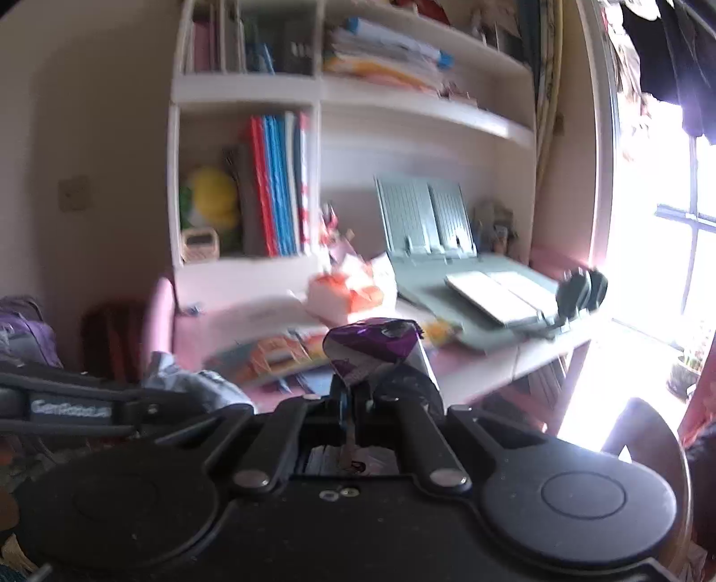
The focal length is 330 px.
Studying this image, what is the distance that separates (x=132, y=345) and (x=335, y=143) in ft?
2.477

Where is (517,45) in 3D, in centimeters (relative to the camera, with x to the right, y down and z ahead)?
(62.3, -95.9, 84.0)

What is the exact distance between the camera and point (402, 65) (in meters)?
0.616

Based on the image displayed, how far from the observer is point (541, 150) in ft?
3.167

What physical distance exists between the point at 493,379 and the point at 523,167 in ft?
2.866

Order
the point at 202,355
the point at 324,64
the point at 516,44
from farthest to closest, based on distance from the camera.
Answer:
1. the point at 516,44
2. the point at 324,64
3. the point at 202,355

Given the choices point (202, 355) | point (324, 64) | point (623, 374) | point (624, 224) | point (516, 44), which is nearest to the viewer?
point (202, 355)

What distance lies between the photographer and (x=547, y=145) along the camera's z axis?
0.945 meters

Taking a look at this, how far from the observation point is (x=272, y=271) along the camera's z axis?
2.205 feet

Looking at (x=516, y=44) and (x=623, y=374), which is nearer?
(x=516, y=44)

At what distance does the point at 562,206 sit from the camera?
987mm

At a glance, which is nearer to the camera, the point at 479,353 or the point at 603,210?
the point at 479,353

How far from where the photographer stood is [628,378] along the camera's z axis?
1.650 meters

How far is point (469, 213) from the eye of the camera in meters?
1.108

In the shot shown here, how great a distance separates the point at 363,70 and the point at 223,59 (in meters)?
0.303

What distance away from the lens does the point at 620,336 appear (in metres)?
1.965

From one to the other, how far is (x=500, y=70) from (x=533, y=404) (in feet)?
4.202

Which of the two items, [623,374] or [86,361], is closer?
[86,361]

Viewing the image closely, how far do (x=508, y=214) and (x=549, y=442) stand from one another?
1222mm

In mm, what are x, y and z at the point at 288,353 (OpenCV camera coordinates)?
(-78, 64, 411)

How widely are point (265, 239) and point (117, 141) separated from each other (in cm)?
49.8

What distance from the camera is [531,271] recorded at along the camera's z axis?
0.818 m

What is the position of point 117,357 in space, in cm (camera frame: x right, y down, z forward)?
(-58.3, 13.8, 67.5)
